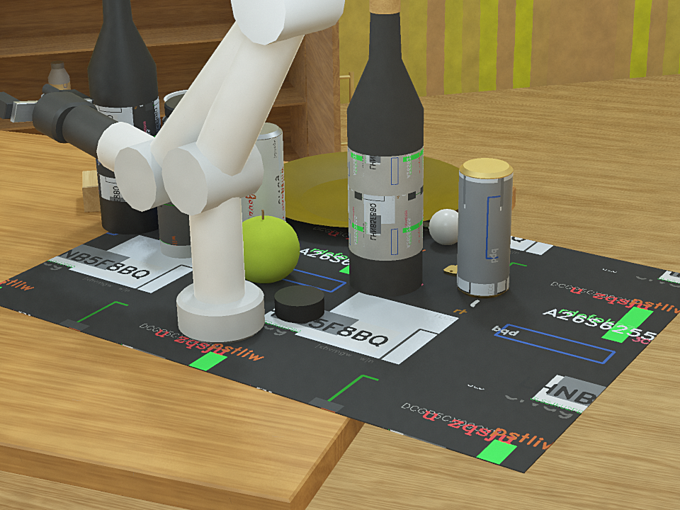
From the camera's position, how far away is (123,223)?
1.502m

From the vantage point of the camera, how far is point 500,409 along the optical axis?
3.699ft

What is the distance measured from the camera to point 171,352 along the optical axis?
1235mm

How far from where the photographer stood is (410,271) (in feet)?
4.391

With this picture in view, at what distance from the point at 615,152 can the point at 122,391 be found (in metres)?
2.841

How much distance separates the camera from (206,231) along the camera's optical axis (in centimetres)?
122.0

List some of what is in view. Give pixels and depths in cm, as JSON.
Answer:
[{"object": "can", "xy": [484, 227], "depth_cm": 129.8}, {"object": "bottle", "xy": [385, 166], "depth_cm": 128.5}]

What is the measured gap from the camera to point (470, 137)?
3.957 m

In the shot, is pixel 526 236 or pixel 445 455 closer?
pixel 445 455

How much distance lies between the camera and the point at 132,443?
1.089m

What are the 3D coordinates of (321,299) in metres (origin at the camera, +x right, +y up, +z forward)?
(-0.018, -0.043, 1.294)

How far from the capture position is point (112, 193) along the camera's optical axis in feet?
4.890

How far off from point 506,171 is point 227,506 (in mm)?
454

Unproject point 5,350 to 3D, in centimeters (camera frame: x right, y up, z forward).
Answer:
(-31.6, -9.0, 124.8)

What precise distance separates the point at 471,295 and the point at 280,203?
0.246 metres

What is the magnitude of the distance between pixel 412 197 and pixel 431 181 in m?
0.320

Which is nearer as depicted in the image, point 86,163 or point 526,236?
point 86,163

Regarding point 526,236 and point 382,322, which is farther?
point 526,236
